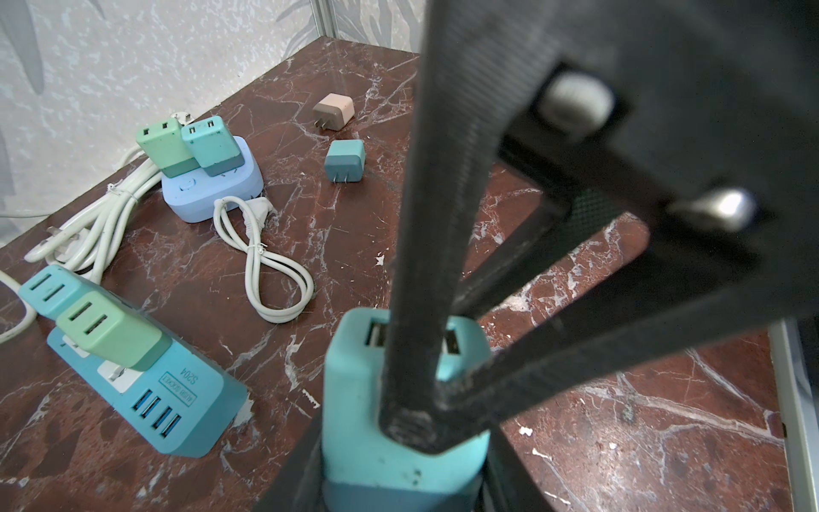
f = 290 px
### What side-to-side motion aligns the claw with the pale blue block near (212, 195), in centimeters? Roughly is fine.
Left by 21cm.

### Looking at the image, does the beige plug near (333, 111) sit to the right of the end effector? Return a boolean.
False

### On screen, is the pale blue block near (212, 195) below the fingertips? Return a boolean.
False.

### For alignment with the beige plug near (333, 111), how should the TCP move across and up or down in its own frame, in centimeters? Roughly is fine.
Left by 10cm / up by 8cm.

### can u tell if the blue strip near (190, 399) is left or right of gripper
Left.

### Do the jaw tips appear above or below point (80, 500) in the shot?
Above.

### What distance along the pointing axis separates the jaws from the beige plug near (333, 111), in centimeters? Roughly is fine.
Approximately 37cm.

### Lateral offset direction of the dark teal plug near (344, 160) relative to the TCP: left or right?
Left.

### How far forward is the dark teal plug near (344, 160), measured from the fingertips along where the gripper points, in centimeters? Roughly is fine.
Approximately 28cm.

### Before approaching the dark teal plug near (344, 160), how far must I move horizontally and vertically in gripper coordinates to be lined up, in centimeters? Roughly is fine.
Left by 7cm / up by 3cm.

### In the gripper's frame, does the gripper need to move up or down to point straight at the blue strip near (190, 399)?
Down.

